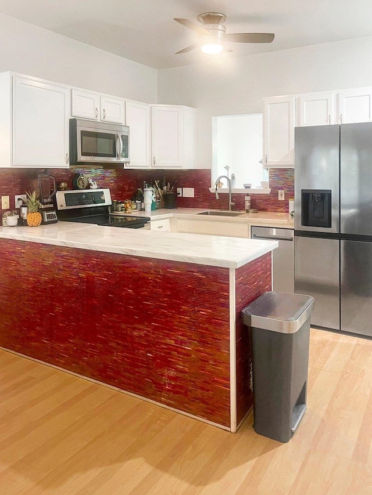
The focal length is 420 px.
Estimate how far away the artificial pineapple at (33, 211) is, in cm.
346.1
